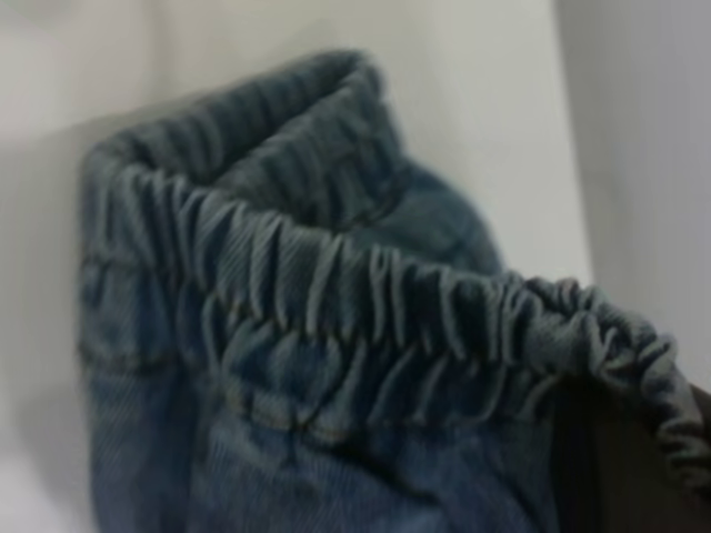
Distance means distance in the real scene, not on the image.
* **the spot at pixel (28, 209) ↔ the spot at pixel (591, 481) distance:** 0.129 m.
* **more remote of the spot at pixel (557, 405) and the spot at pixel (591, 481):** The spot at pixel (557, 405).
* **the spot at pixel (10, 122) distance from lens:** 0.150 m.
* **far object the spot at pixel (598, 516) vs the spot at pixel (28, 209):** The spot at pixel (28, 209).
